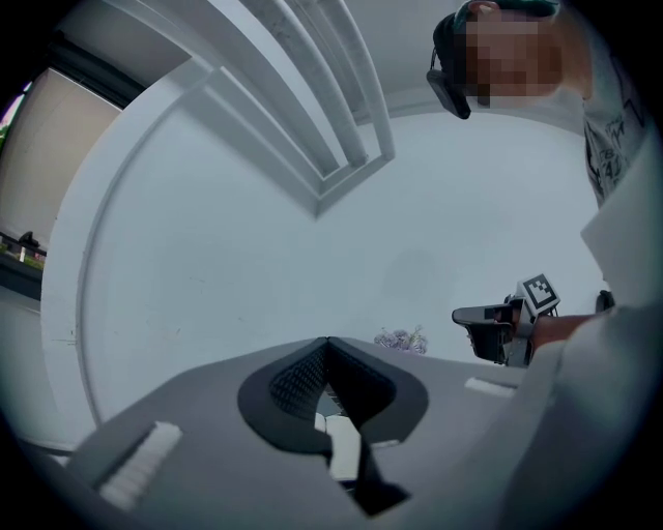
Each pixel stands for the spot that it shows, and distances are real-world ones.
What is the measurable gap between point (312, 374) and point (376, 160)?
126.2cm

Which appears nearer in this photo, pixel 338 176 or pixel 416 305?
pixel 416 305

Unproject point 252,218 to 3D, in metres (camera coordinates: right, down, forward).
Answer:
(-0.341, -0.191, 0.620)

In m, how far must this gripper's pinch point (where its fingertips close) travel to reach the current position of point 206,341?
0.587

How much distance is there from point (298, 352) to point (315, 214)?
3.499ft

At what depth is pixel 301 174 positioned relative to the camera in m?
0.930

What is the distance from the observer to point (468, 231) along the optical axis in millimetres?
626

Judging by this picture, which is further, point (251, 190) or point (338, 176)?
point (338, 176)

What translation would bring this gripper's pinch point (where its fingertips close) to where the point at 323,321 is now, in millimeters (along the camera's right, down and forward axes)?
(-49, 277, 737)

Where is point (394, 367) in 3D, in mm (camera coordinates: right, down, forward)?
(31, 51, 64)

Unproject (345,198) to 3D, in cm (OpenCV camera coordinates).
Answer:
(9.8, -44.4, 101.8)

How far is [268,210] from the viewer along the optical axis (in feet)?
2.298

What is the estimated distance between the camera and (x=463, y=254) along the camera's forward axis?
61.8 centimetres

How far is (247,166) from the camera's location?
22.41 inches

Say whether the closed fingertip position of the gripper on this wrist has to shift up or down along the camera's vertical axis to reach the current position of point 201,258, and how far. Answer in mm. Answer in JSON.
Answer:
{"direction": "up", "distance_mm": 69}

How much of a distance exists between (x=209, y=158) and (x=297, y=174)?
55.6 centimetres

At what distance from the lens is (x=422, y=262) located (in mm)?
702

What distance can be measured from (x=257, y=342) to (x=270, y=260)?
0.387 metres

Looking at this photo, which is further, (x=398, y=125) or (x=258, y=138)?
(x=398, y=125)

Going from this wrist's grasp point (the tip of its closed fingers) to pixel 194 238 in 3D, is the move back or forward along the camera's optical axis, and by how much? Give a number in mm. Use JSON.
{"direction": "forward", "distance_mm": 299}

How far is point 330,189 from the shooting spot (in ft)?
3.608

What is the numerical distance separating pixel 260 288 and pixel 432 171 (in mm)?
1175

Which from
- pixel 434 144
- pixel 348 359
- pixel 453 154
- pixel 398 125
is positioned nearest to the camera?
pixel 348 359

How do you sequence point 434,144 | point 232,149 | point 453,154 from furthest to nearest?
1. point 434,144
2. point 453,154
3. point 232,149

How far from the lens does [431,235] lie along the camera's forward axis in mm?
711

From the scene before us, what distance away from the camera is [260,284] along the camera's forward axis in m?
0.661

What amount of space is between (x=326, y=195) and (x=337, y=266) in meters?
0.565
